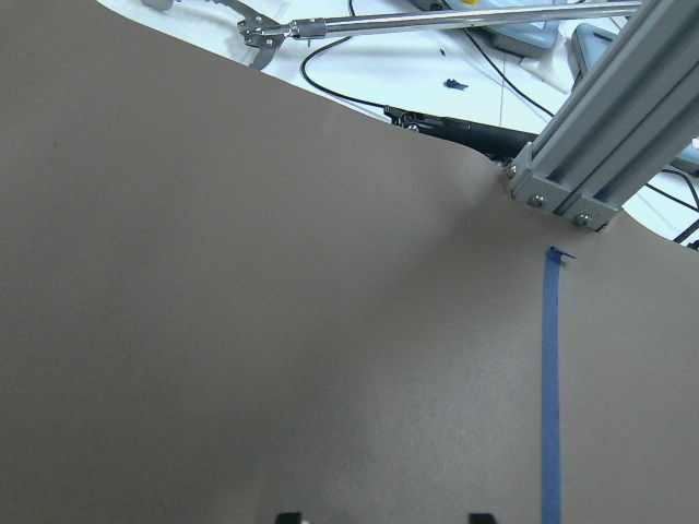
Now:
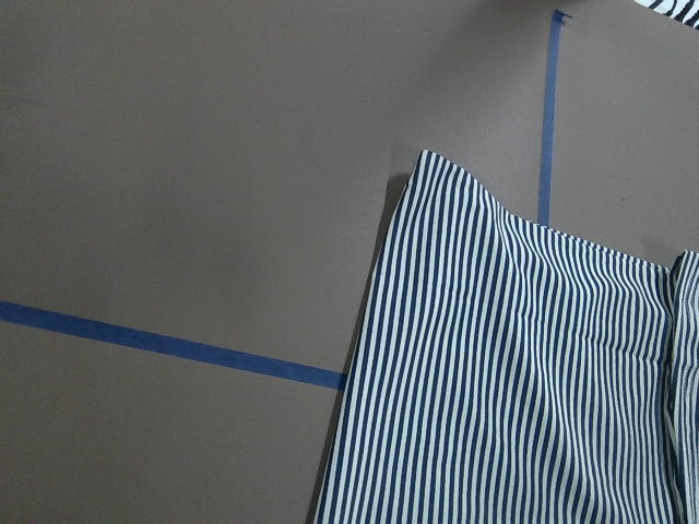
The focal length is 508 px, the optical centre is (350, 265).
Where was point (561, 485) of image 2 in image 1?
out of view
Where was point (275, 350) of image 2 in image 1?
out of view
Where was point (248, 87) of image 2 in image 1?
[13, 372]
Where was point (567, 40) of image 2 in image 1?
[571, 289]
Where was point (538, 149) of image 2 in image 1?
[539, 475]
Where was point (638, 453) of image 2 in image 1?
out of view
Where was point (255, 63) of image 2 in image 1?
[43, 328]
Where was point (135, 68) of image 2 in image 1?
out of view
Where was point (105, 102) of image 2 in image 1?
out of view
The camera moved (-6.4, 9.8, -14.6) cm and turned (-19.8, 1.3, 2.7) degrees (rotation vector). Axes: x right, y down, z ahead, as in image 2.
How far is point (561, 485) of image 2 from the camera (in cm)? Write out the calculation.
In image 1: out of view, so can't triangulate
Depth by eye ≈ 32.5 cm
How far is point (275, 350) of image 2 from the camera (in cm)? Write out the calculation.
In image 1: out of view, so can't triangulate
Depth by eye ≈ 30.0 cm
